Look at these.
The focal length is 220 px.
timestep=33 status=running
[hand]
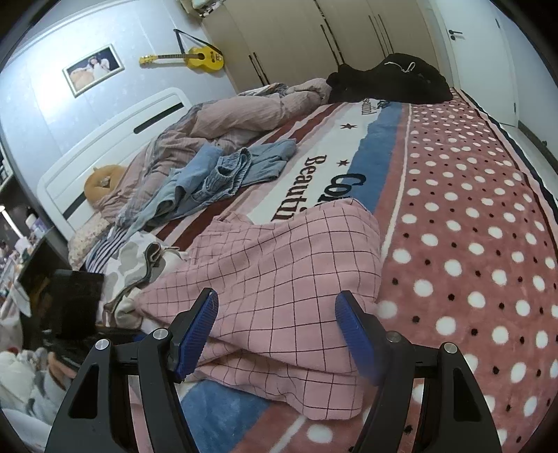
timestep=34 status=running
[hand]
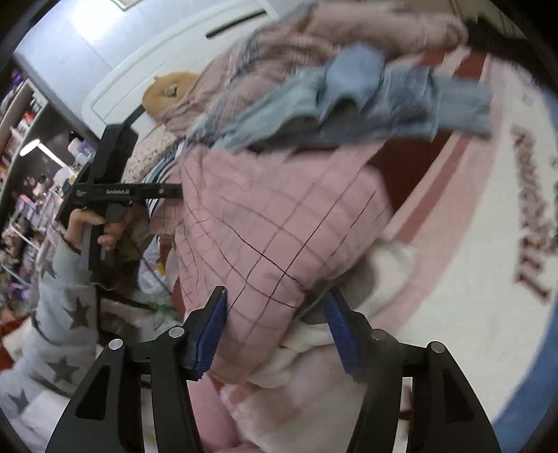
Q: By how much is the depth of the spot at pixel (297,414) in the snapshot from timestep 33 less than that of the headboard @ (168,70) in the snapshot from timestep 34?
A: 72.7 centimetres
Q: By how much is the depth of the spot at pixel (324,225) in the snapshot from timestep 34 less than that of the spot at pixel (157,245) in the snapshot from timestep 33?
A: 21.7 centimetres
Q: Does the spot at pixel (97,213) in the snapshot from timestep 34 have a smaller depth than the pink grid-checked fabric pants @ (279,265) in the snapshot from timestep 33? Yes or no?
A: No
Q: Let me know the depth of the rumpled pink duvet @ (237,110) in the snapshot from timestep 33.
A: 77.8 centimetres
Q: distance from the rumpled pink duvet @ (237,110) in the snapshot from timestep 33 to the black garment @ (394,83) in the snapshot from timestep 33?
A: 64.1 centimetres
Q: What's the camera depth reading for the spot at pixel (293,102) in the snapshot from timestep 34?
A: 29.4 centimetres
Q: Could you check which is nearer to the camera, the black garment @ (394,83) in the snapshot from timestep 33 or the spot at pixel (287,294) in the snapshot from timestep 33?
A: The spot at pixel (287,294) in the snapshot from timestep 33
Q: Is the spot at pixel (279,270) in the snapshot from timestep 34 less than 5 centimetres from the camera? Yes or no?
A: No
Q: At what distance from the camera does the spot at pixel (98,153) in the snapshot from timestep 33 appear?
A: 105.3 centimetres
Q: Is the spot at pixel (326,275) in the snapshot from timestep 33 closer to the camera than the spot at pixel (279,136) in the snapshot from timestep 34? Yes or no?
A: Yes
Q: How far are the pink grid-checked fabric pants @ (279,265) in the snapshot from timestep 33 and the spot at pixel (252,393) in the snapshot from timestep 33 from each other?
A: 11.4 centimetres
